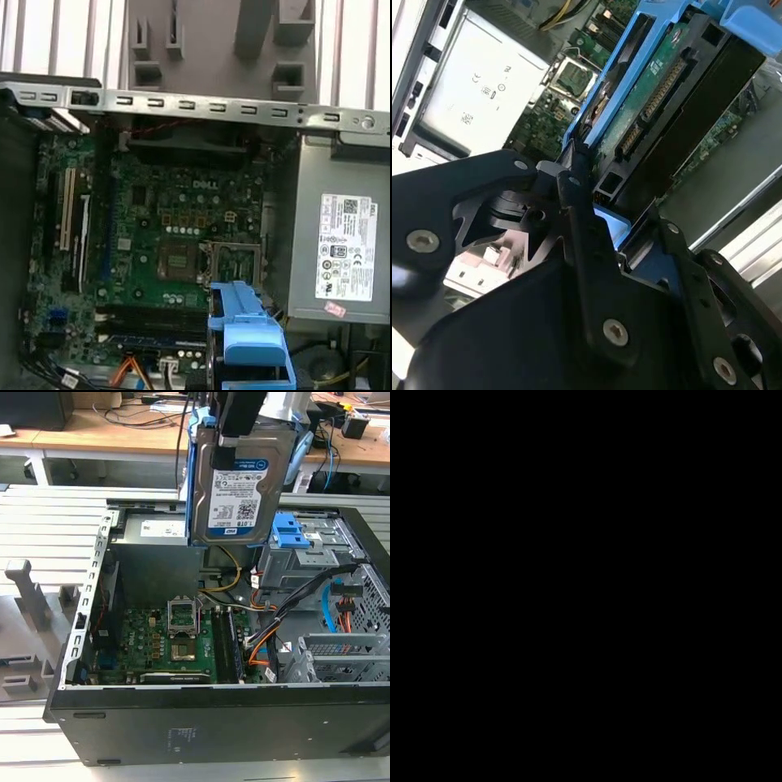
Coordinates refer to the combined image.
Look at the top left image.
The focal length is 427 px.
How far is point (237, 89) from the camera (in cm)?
47.0
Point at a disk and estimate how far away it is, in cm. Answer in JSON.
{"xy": [251, 360], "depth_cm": 12.7}
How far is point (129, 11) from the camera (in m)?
0.47
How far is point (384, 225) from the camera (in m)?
0.32
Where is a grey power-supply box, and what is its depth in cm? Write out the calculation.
Position in the image: (348, 241)
Edge pixels: (342, 319), (356, 147)
Apparent size = sqrt((356 - 342)^2 + (319 - 147)^2) = 173 px
Physical size ≈ 12.7 cm
Depth = focal length * physical size / apparent size = 427 * 12.7 / 173 = 31.3 cm
